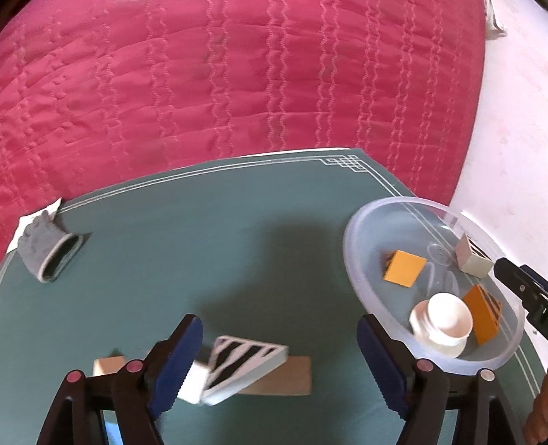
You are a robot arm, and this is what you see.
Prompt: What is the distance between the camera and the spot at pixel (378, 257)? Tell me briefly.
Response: The depth of the spot at pixel (378, 257) is 23.2cm.

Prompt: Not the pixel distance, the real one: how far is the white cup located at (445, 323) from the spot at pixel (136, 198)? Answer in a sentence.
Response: Taking depth into account, the white cup located at (445, 323) and the spot at pixel (136, 198) are 42.3cm apart.

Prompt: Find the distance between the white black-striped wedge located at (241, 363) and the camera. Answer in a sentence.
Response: The white black-striped wedge located at (241, 363) sits 11.6cm from the camera.

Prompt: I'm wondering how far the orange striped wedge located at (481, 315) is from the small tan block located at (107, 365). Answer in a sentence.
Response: In the real scene, the small tan block located at (107, 365) and the orange striped wedge located at (481, 315) are separated by 33.2cm, point to point.

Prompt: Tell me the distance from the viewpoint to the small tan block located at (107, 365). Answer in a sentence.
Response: The camera sees the small tan block located at (107, 365) at a depth of 12.7cm.

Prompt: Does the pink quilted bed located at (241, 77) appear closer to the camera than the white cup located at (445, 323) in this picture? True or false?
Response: false

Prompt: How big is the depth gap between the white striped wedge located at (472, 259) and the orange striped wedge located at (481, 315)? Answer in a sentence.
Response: Relative to the camera, the white striped wedge located at (472, 259) is deeper than the orange striped wedge located at (481, 315) by 5.1cm.

